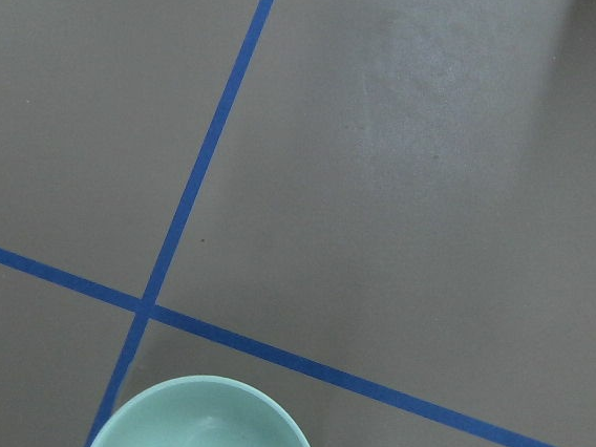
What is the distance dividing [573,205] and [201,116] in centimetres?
26.8

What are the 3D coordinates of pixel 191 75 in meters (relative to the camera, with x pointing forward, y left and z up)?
(0.359, 0.079, 0.110)

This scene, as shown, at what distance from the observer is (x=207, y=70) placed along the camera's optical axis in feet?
1.176

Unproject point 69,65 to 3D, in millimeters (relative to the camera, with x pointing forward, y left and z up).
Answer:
(364, 172, 119)

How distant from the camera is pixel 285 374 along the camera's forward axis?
0.324 meters

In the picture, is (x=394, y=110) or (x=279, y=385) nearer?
(x=279, y=385)

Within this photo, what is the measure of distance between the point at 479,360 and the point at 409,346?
0.046 metres

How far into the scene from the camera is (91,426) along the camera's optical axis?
32.5 cm

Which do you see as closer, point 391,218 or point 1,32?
point 391,218

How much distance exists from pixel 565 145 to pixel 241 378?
275mm

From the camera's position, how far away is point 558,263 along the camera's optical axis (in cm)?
32.7

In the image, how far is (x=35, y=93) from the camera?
36.2 centimetres

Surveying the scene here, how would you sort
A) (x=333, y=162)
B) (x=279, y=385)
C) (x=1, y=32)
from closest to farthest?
(x=279, y=385), (x=333, y=162), (x=1, y=32)

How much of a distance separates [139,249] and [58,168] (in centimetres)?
8.7

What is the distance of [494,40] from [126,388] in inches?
14.10

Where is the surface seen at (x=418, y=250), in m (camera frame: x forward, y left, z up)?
(0.333, -0.082, -0.018)

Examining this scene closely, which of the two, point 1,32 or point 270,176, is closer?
point 270,176

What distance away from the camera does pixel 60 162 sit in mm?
353

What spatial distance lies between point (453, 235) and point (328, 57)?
0.516ft

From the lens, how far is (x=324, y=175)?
34.3 centimetres

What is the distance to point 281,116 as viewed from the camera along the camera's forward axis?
1.150ft

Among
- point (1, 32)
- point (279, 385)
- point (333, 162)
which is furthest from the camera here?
point (1, 32)

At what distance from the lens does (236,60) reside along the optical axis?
359mm
